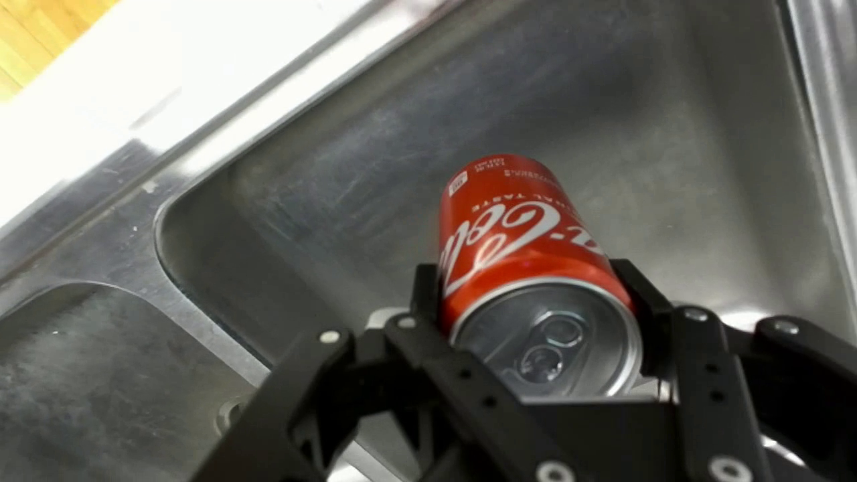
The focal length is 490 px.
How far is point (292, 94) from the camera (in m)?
0.240
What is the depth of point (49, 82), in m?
0.235
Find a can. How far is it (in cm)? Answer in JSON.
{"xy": [513, 227], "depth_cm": 14.7}
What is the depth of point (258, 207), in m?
0.409
